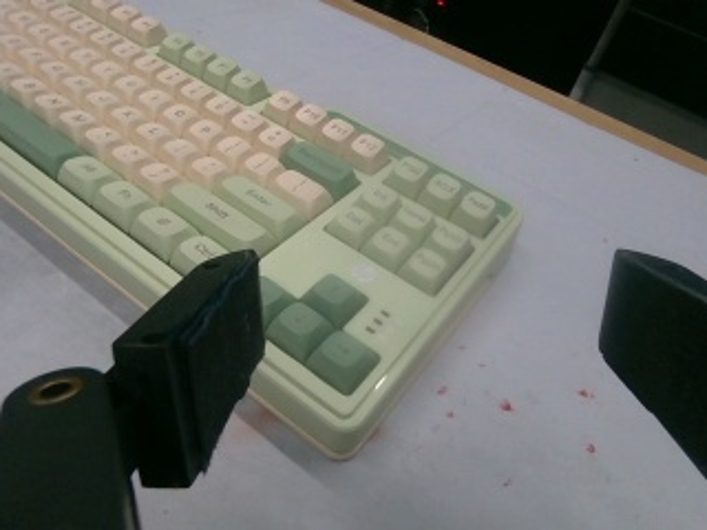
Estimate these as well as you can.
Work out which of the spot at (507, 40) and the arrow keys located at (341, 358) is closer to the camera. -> the arrow keys located at (341, 358)
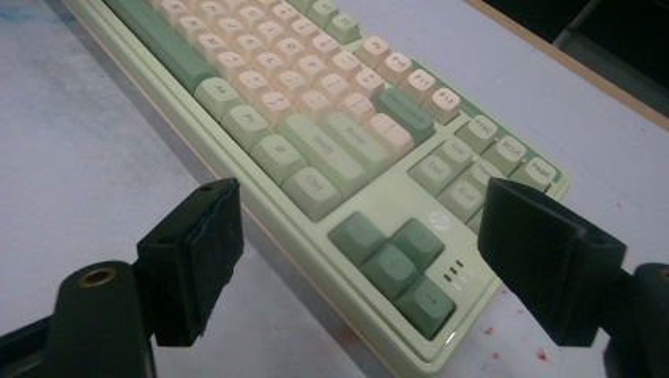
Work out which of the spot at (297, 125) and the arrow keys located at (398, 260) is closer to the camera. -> the arrow keys located at (398, 260)
